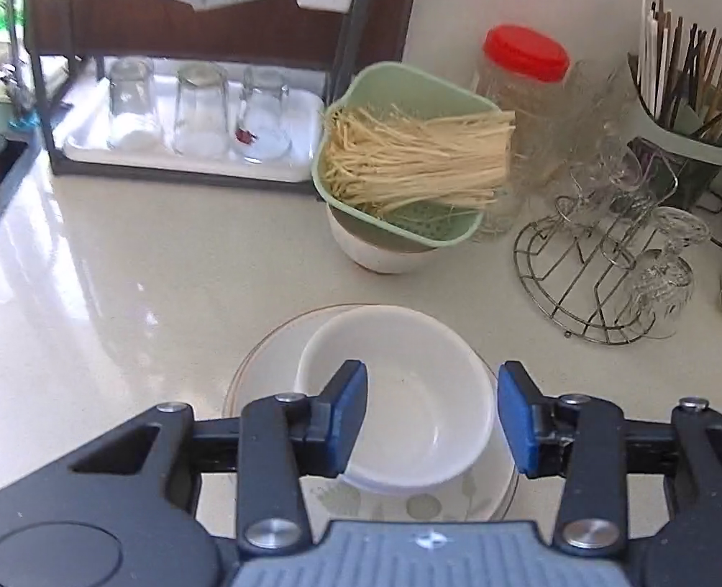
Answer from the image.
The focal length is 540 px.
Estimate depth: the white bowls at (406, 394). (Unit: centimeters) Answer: 36.0 cm.
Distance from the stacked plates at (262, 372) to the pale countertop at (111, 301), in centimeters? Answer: 15.1 cm.
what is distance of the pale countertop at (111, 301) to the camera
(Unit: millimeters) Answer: 410 mm.
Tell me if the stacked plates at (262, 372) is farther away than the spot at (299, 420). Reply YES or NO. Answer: YES.
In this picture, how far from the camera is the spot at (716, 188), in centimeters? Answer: 70.2 cm.
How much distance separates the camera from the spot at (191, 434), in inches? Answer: 3.8 in.
